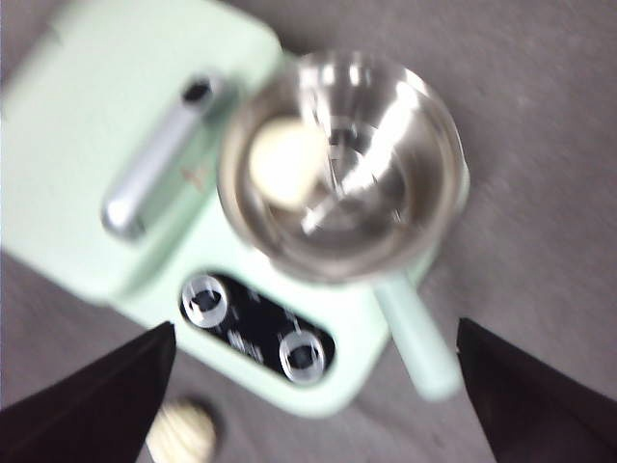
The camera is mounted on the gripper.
How much distance separates the camera from the steamer at pixel [342, 164]? (in centimetres) No need to be exact. 31 cm
Does the smooth plain bun at pixel [287, 162] measure less than 6.8 cm from side to side? (Y/N) Y
Can you estimate how far the steamer at pixel [342, 164] is from the smooth plain bun at pixel [287, 162]? (in centimetres) No need to be exact. 4 cm
